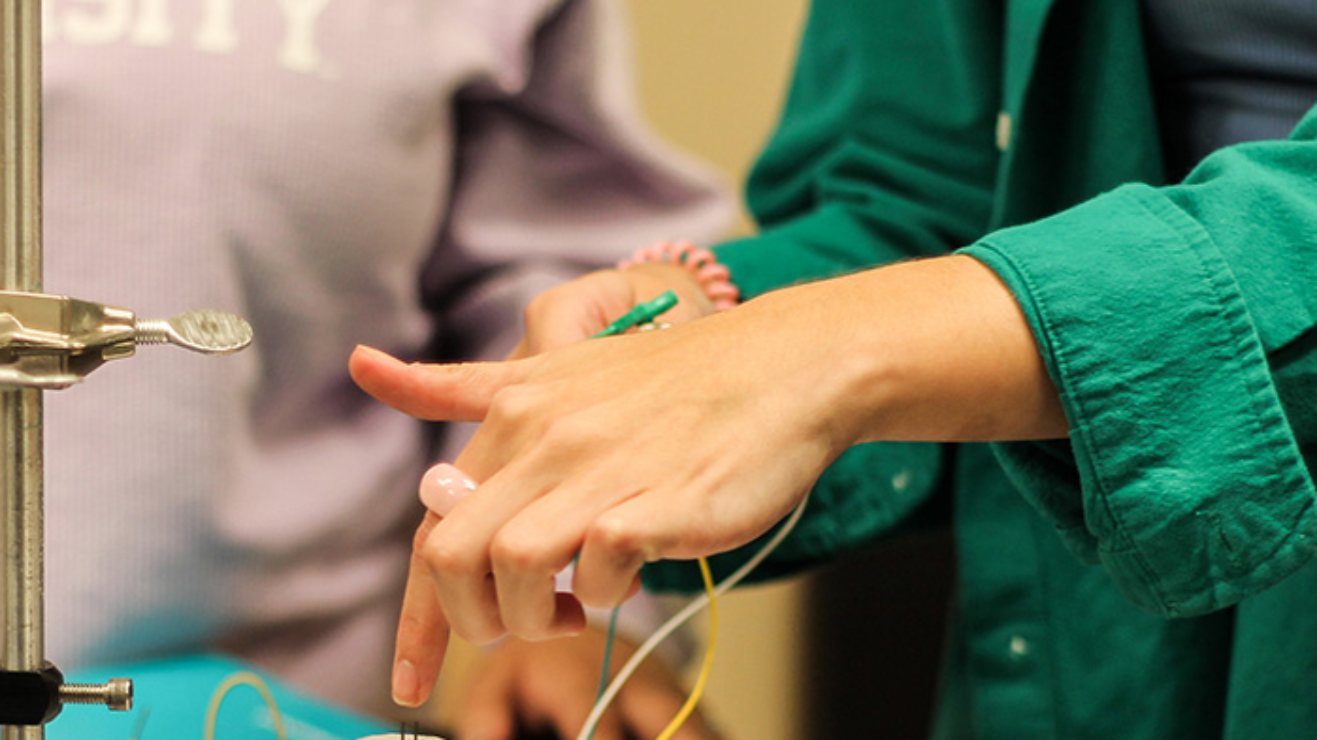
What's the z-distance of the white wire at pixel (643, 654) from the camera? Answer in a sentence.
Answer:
The camera is separated from the white wire at pixel (643, 654) by 0.762 m.
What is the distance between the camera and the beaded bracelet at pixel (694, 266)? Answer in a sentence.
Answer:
Measured from the camera, the beaded bracelet at pixel (694, 266) is 0.882 m away.
